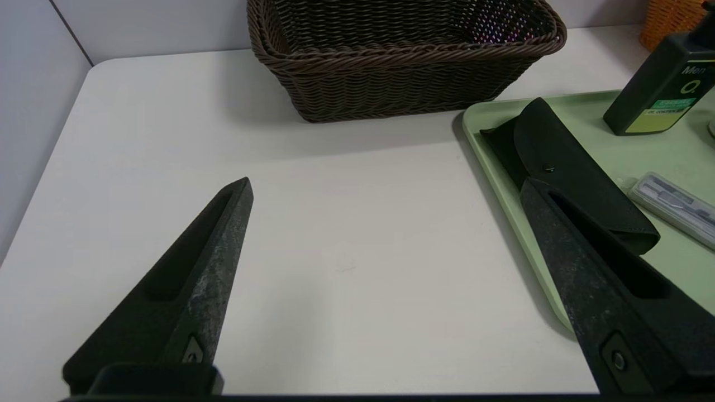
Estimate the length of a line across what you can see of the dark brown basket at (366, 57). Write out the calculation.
True span ≈ 25.4 cm
Edges: (260, 60), (536, 60)
Span in the image = 536 - 260 = 276 px
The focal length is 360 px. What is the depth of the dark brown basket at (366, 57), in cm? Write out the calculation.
Distance from the camera = focal length · true span / span in the image = 360 · 25.4 / 276 = 33.1 cm
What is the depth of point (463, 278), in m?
0.29
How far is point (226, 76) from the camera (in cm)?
44.3
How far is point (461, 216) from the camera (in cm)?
32.8
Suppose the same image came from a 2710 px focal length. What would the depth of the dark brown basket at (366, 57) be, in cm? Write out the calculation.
Distance from the camera = focal length · true span / span in the image = 2710 · 25.4 / 276 = 249.4 cm
